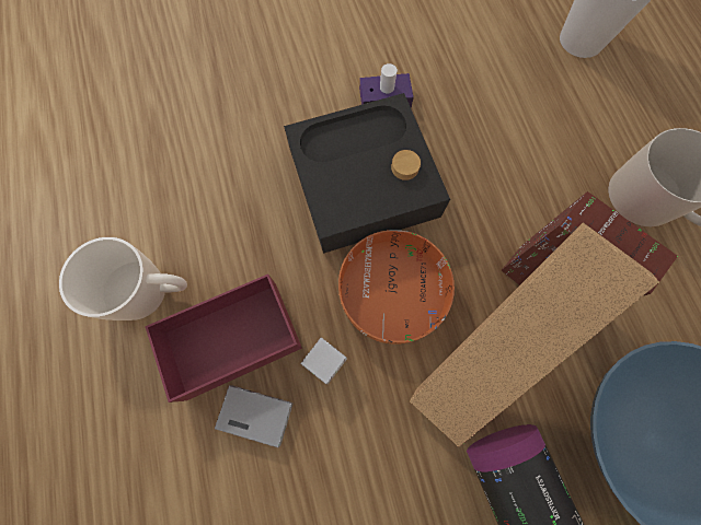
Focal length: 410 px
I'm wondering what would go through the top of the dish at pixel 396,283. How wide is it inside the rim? 118 mm.
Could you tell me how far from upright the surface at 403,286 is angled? 90 deg.
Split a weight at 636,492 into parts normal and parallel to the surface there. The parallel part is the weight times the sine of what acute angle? 40 deg.
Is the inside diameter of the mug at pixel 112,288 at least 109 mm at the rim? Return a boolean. False
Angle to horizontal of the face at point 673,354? 60 deg.
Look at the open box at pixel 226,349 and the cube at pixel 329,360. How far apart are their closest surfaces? 13 mm.
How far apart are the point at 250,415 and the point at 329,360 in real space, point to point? 96 mm.
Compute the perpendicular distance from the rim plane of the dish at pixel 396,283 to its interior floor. 29 mm.
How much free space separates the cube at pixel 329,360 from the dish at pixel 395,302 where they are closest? 31 mm.
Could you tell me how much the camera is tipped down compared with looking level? 73 deg.
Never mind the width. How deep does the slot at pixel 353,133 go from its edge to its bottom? 8 mm.
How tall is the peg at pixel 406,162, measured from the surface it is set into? 11 mm.
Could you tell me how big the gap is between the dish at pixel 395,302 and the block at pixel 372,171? 6 mm.
